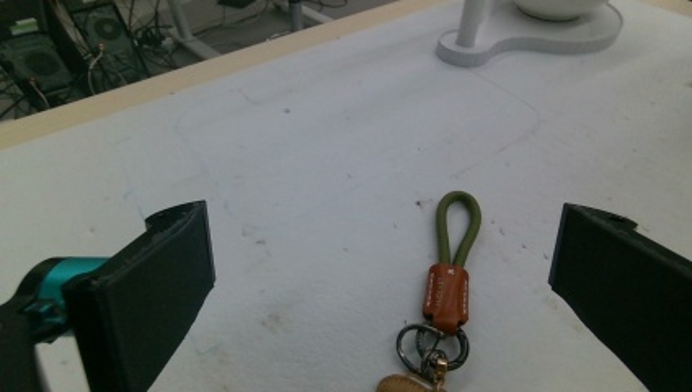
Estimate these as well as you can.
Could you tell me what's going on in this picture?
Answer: A robot gripper's two black jaws are open above a worn white tabletop, with a keychain lying between them, part of a white stand at the top right and computer equipment and cables in the background.
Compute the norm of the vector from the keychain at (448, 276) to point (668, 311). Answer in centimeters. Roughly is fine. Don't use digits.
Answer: fourteen centimetres
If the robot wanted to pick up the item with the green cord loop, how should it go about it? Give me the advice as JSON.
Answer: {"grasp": "close the jaws gently on the brown section below the loop", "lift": "raise it slowly, since the cord and metal rings can swing", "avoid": "gripping only the loose metal rings"}
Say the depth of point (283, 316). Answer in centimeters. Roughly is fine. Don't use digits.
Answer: twenty centimetres
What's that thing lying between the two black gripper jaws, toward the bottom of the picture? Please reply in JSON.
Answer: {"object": "keychain", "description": "green cord loop with a brown leather-like piece and metal rings"}
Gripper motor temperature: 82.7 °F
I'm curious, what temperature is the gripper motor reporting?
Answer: 82.7 °F
